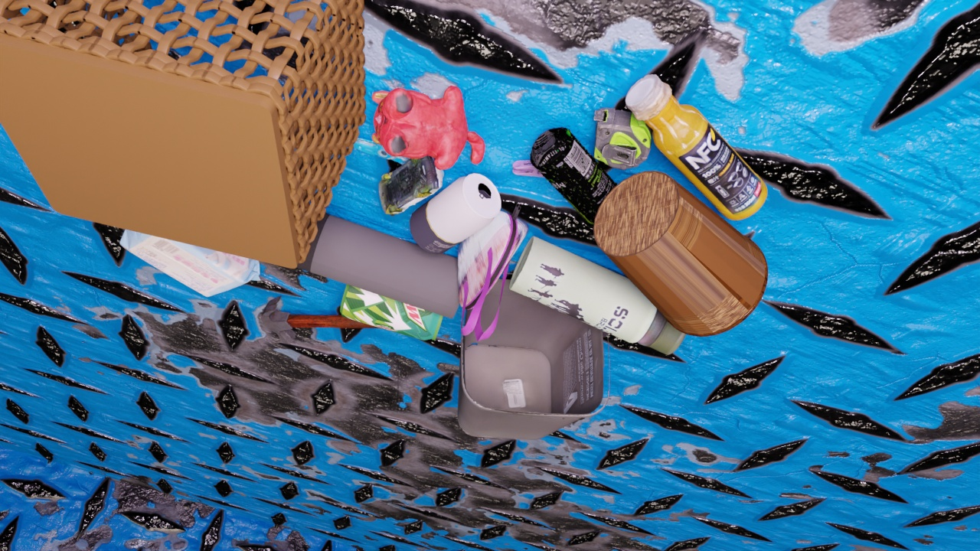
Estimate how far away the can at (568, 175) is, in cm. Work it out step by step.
Edge pixels: (539, 136), (602, 201)
Physical size across the line of sight ≈ 10.0 cm
Apparent size = sqrt((602 - 539)^2 + (201 - 136)^2) = 91 px
Focal length ≈ 700 px
Distance from the camera = focal length * physical size / apparent size = 700 * 10.0 / 91 = 76.9 cm
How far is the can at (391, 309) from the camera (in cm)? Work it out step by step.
Edge pixels: (341, 299), (438, 331)
Physical size across the line of sight ≈ 15.0 cm
Apparent size = sqrt((438 - 341)^2 + (331 - 299)^2) = 102 px
Distance from the camera = focal length * physical size / apparent size = 700 * 15.0 / 102 = 102.9 cm
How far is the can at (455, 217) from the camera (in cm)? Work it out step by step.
Edge pixels: (415, 242), (495, 186)
Physical size across the line of sight ≈ 11.8 cm
Apparent size = sqrt((495 - 415)^2 + (242 - 186)^2) = 98 px
Distance from the camera = focal length * physical size / apparent size = 700 * 11.8 / 98 = 84.3 cm
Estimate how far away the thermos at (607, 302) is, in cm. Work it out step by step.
Edge pixels: (517, 261), (684, 335)
Physical size across the line of sight ≈ 23.7 cm
Apparent size = sqrt((684 - 517)^2 + (335 - 261)^2) = 183 px
Distance from the camera = focal length * physical size / apparent size = 700 * 23.7 / 183 = 90.7 cm
